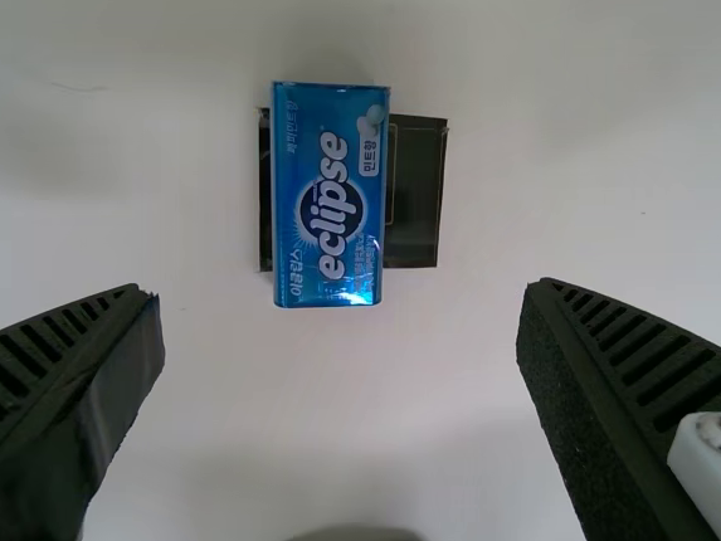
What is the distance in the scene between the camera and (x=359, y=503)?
230 mm

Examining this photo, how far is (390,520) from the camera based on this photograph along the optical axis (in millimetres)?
236

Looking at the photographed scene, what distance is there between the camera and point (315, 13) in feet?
0.55

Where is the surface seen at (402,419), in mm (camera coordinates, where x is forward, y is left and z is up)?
(221, -19, -66)

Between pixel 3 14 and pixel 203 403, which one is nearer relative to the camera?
pixel 3 14

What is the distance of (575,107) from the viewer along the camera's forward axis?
0.19 m

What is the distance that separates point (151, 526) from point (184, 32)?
7.76 inches

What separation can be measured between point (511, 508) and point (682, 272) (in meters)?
0.14

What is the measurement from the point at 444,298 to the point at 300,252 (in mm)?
71

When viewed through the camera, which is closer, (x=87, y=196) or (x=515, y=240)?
(x=87, y=196)

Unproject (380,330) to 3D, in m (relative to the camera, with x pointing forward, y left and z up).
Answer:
(0.206, -0.009, -0.025)

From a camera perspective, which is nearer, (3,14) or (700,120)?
(3,14)

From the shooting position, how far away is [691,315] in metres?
0.23

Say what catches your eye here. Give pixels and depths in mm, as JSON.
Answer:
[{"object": "dark flat rectangle", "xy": [414, 196], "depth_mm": 192}]

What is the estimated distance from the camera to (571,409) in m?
0.09

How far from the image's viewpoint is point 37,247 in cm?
17.2

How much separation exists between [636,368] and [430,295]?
0.12 metres

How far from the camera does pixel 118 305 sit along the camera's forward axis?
106 mm
